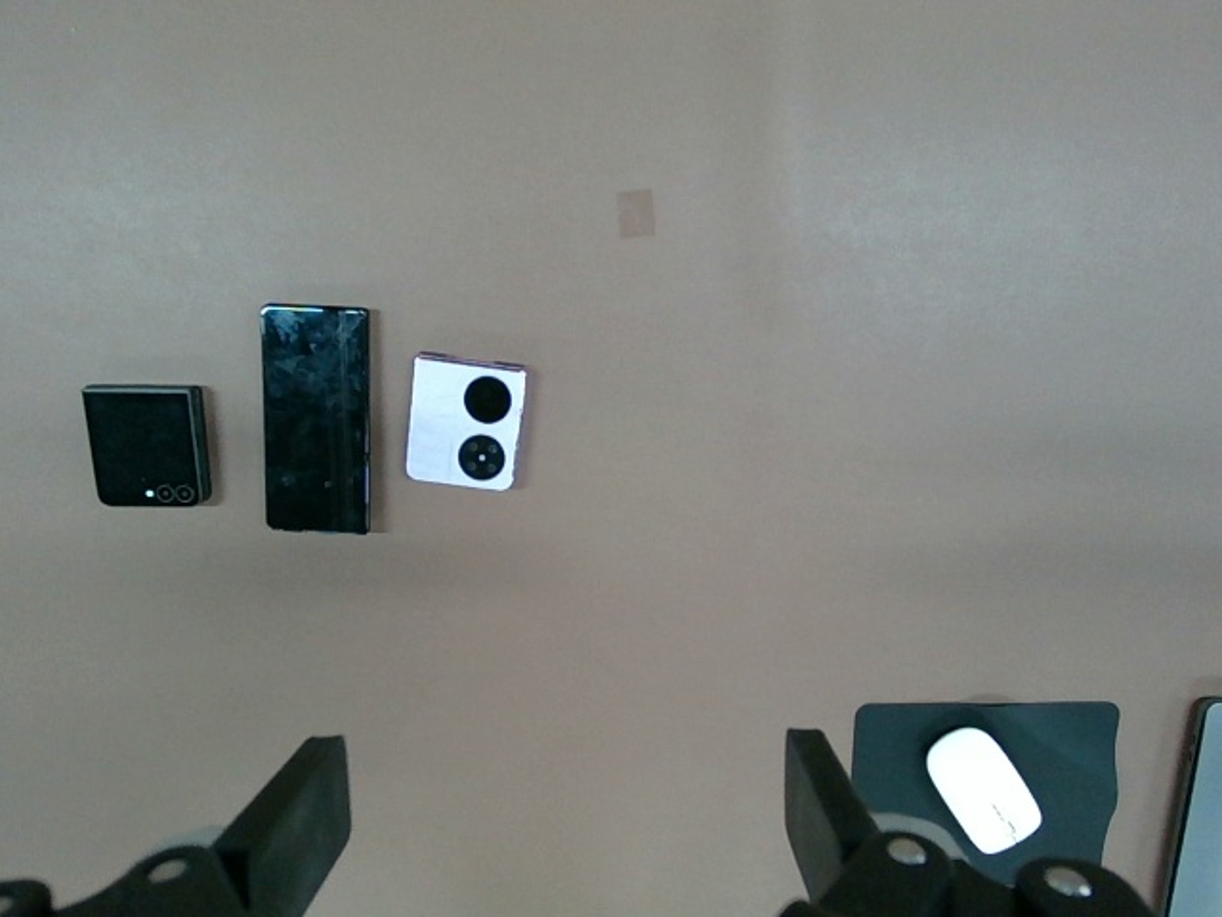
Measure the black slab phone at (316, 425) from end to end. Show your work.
True size ≈ 15.4 cm
Endpoints: (316, 306), (316, 530)
Size in the image = 530 - 306 = 224 px
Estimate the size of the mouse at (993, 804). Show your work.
True size ≈ 10.4 cm
Endpoints: (947, 734), (1019, 843)
Size in the image = sqrt((1019 - 947)^2 + (843 - 734)^2) = 131 px
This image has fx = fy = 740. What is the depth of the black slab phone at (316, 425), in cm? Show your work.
Depth = focal length * true size / size in the image = 740 * 15.4 / 224 = 50.9 cm
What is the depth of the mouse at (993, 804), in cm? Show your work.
Depth = focal length * true size / size in the image = 740 * 10.4 / 131 = 58.7 cm
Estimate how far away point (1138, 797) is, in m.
0.58
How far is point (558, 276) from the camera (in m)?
0.50
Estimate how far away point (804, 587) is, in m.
0.54
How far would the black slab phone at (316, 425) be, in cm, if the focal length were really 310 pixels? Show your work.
Depth = focal length * true size / size in the image = 310 * 15.4 / 224 = 21.3 cm
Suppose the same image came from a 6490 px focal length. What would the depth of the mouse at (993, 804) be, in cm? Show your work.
Depth = focal length * true size / size in the image = 6490 * 10.4 / 131 = 515.2 cm
